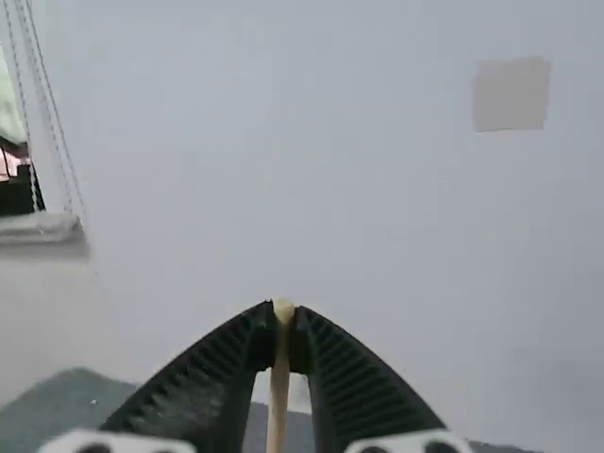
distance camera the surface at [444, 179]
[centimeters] 40.5
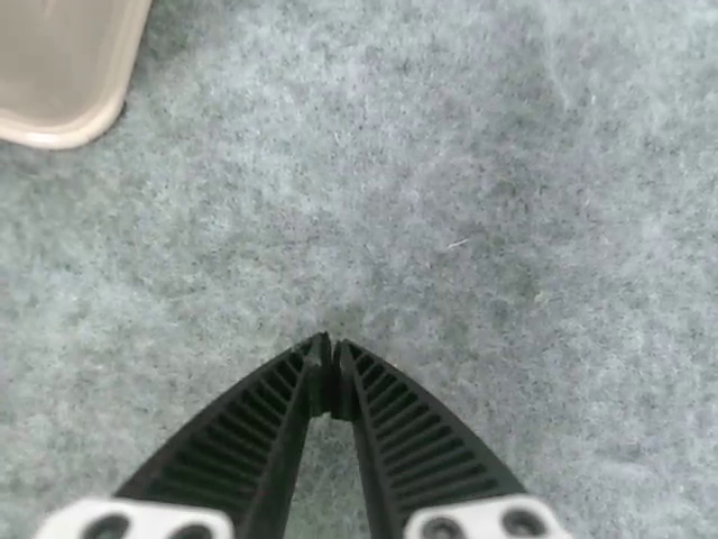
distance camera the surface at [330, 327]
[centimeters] 14.7
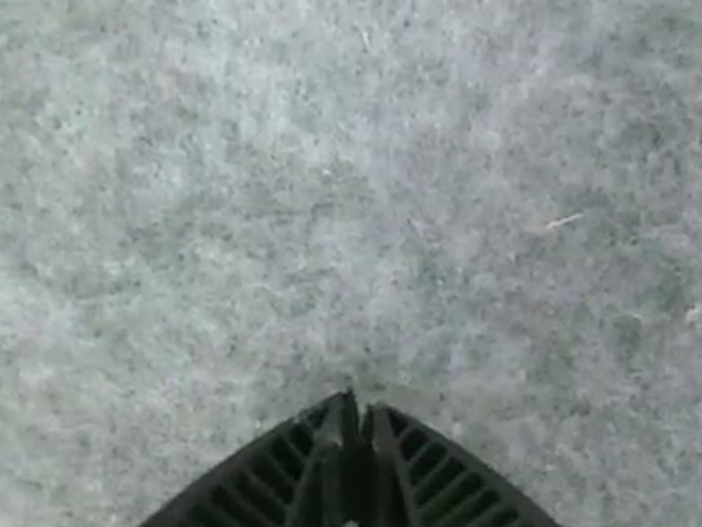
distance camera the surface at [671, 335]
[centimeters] 15.2
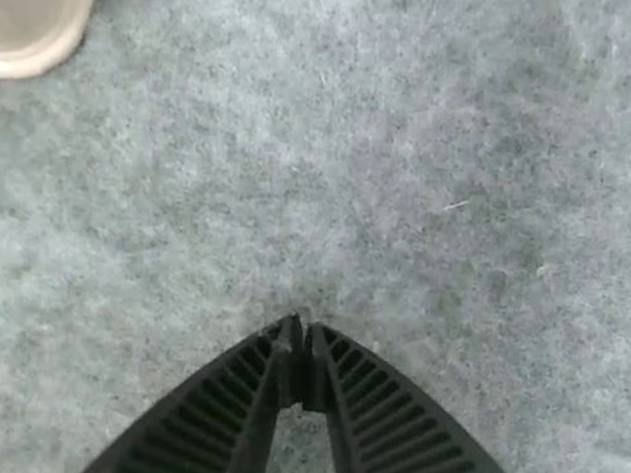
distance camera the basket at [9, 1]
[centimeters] 12.5
